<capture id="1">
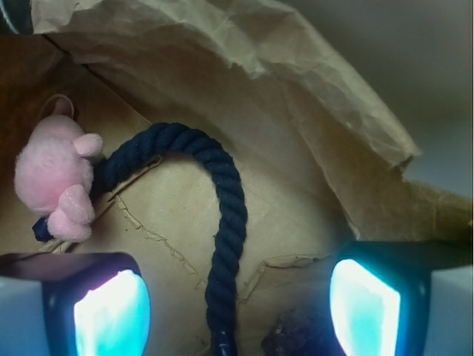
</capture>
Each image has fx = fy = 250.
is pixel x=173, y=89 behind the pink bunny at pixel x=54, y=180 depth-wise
Yes
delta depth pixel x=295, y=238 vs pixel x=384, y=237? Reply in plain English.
2 in farther.
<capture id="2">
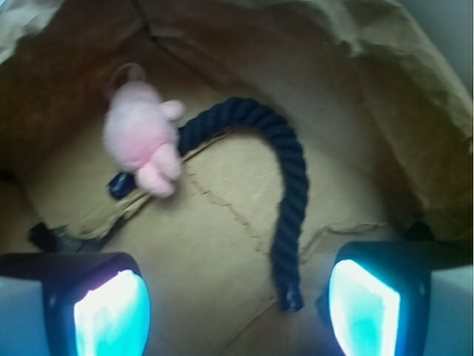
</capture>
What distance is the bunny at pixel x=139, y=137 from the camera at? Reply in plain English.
5 in.
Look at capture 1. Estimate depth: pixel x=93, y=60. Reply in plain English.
About 6 in.
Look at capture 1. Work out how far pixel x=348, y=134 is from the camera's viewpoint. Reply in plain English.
Estimated at 3 in.
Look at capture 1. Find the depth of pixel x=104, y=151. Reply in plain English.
It's about 7 in away.
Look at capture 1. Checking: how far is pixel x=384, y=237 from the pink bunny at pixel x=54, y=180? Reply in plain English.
It comes to 6 in.
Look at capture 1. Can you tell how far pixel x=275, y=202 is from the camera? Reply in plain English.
That's 6 in.
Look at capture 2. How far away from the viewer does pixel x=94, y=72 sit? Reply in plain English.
Depth: 7 in.
